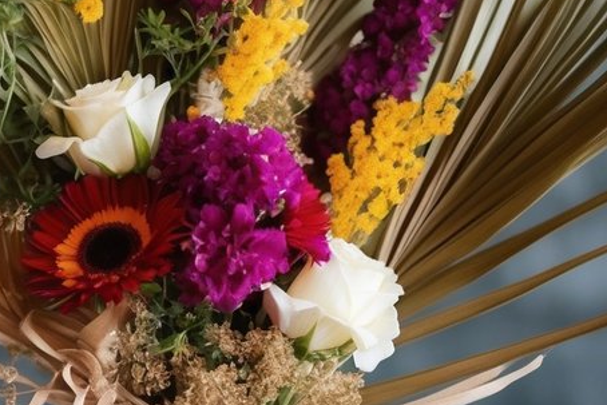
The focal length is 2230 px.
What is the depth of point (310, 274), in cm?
101.6
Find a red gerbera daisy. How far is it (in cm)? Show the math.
Location: (99, 241)
Edge pixels: (27, 274), (179, 203)
Size in the image = √((179 − 27)² + (274 − 203)²) = 168 px
Real size ≈ 7.6 cm
Depth = focal length × real size / size in the image = 2230 × 7.6 / 168 = 100.9 cm
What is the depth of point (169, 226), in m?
1.000
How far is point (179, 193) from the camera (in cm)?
100.9
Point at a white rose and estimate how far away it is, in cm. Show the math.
Location: (340, 305)
Edge pixels: (264, 290), (397, 317)
Size in the image = √((397 − 264)² + (317 − 290)²) = 136 px
Real size ≈ 6.2 cm
Depth = focal length × real size / size in the image = 2230 × 6.2 / 136 = 101.7 cm
